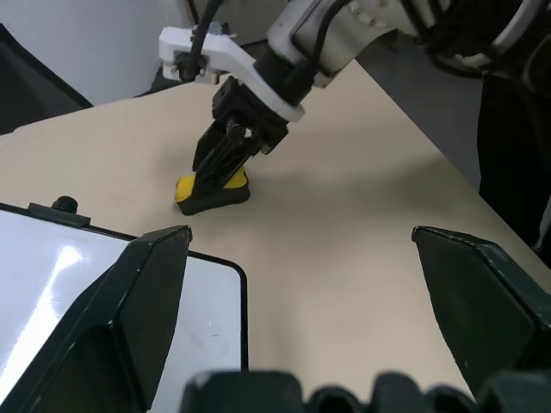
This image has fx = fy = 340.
the spot at [484, 299] depth value:
0.07 metres
the spot at [402, 176] depth value:
0.31 metres
the spot at [133, 249] depth value:
0.08 metres
the spot at [164, 233] depth value:
0.09 metres
the spot at [459, 284] depth value:
0.08 metres
